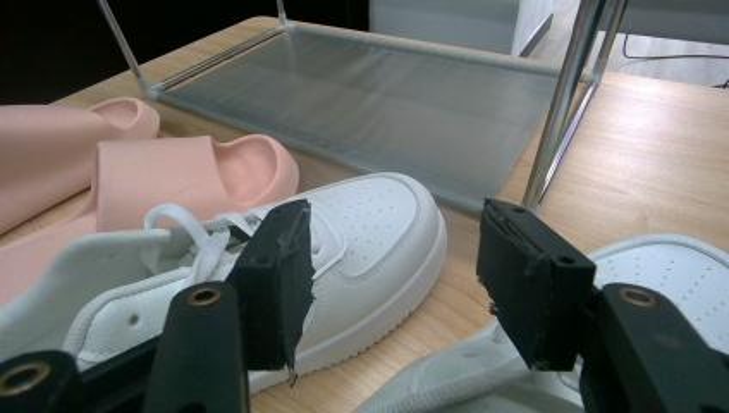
Q1. Distance, pixel column 265, row 198 to the leg at column 559, row 104 in mm? Answer in a sentence.
A1. They're about 193 millimetres apart.

Q2. What's nearer the camera in this picture, the leg at column 559, row 104 or pixel column 528, row 90? Tell me briefly.
A2. The leg at column 559, row 104.

Q3. What's the depth to pixel column 669, row 217 in mm? Answer in a sentence.
A3. The camera is 267 millimetres from pixel column 669, row 217.

Q4. Estimate how far from the lens pixel column 671, row 167 is. Use mm. Tell me briefly.
A4. 304 millimetres, roughly.

Q5. Find the depth of pixel column 265, row 198. Use mm. Tell me briefly.
A5. Maybe 267 millimetres.

